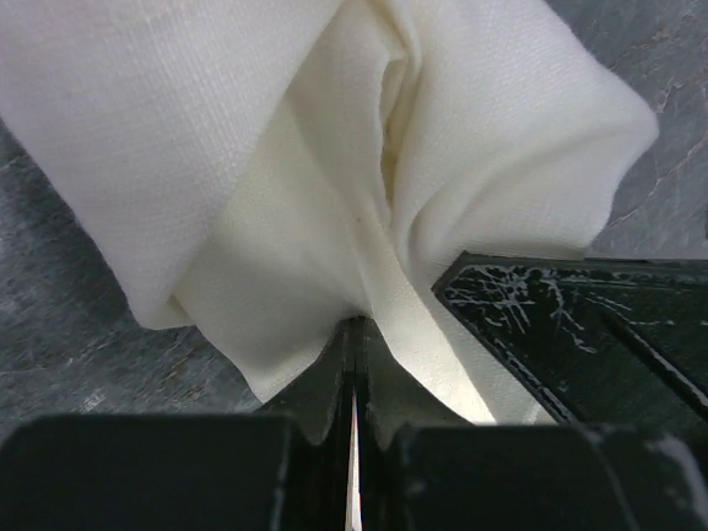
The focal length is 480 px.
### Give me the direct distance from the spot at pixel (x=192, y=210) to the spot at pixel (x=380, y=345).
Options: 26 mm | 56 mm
56 mm

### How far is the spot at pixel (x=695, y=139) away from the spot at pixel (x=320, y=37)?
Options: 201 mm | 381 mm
201 mm

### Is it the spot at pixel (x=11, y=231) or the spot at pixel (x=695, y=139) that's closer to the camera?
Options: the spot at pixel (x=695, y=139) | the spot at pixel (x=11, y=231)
the spot at pixel (x=11, y=231)

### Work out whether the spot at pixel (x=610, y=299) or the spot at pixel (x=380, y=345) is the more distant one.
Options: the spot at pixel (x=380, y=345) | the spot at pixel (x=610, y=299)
the spot at pixel (x=380, y=345)

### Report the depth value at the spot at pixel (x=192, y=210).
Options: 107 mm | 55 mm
107 mm

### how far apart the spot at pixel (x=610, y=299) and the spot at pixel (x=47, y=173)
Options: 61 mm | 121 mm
121 mm

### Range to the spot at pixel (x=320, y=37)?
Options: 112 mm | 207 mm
112 mm

